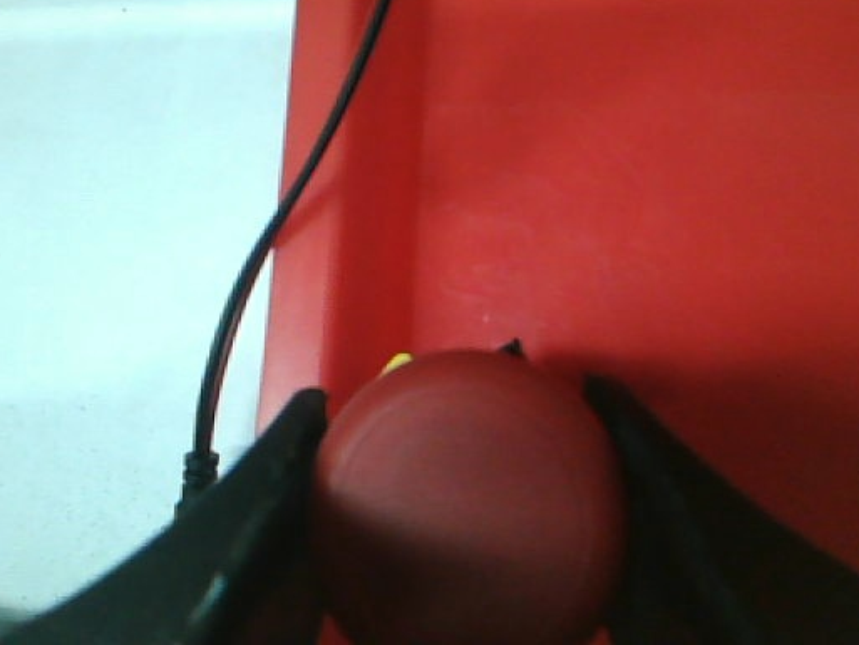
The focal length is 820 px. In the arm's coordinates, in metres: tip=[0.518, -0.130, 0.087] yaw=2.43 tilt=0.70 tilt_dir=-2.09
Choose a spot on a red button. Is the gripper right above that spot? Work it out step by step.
Red button: at (469, 495)
Spot straight below the gripper: (465, 447)
Offset right in the image ~ 0.004 m
Offset up in the image ~ -0.006 m
Image right, in the arm's axes = (cos(yaw), sin(yaw)) = (cos(2.43), sin(2.43)) = (-0.757, 0.653)
Image up, in the arm's axes = (-sin(yaw), cos(yaw)) = (-0.653, -0.757)
Move = offset right * image right + offset up * image up = 0.004 * (-0.757, 0.653) + (-0.006) * (-0.653, -0.757) = (0.001, 0.007) m
Goal = tip + move = (0.518, -0.130) + (0.001, 0.007) = (0.519, -0.123) m
Length of the move = sqrt(0.001**2 + 0.007**2) = 0.007 m
Lined up (within 0.02 m)? 0.007 < 0.02, so yes
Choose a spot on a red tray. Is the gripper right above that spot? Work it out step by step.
Red tray: at (722, 176)
Spot straight below the gripper: (465, 447)
Offset right in the image ~ 0.050 m
Offset up in the image ~ 0.059 m
Image right, in the arm's axes = (cos(yaw), sin(yaw)) = (cos(2.43), sin(2.43)) = (-0.757, 0.653)
Image up, in the arm's axes = (-sin(yaw), cos(yaw)) = (-0.653, -0.757)
Move = offset right * image right + offset up * image up = 0.050 * (-0.757, 0.653) + 0.059 * (-0.653, -0.757) = (-0.076, -0.012) m
Goal = tip + move = (0.518, -0.130) + (-0.076, -0.012) = (0.442, -0.142) m
Length of the move = sqrt((-0.076)**2 + (-0.012)**2) = 0.077 m
Lined up (within 0.02 m)? 0.077 >= 0.02, so no
